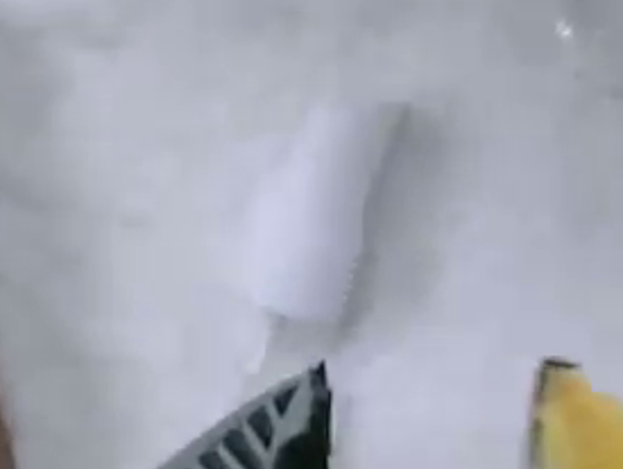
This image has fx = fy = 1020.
the spot at <406, 125> camera distance (cm)	19.1
measured distance the spot at <395, 23> to the spot at <295, 318> (cm)	6.1
the spot at <485, 229> camera depth (cm)	18.8
estimated depth of the spot at <295, 318> (cm)	20.5
